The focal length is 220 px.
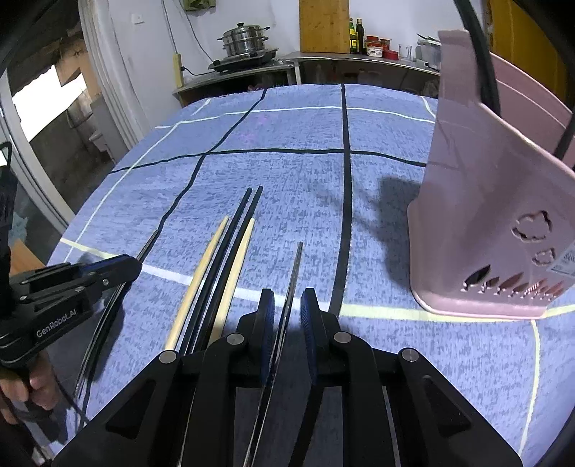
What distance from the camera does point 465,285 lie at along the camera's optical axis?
8.6 centimetres

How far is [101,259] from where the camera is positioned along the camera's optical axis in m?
0.172

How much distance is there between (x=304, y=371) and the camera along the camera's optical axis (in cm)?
10.0

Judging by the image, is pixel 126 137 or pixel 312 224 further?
pixel 126 137

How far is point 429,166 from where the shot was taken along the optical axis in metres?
0.116

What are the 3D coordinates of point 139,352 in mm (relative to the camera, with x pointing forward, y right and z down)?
(113, -100, 76)

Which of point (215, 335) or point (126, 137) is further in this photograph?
point (126, 137)

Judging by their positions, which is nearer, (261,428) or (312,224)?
(261,428)

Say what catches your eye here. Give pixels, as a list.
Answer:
- pink plastic utensil holder (478, 201)

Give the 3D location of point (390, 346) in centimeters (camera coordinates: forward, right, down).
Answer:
(9.9, 5.6, 5.6)

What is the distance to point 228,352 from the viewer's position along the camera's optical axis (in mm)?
69

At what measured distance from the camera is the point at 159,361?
61 mm

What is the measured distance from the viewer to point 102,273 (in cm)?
11.7

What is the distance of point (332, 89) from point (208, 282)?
41.3 centimetres

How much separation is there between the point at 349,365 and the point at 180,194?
0.214 meters

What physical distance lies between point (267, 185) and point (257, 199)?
20 mm

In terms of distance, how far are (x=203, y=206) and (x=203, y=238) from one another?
3.8cm

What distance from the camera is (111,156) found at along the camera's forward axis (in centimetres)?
146.7
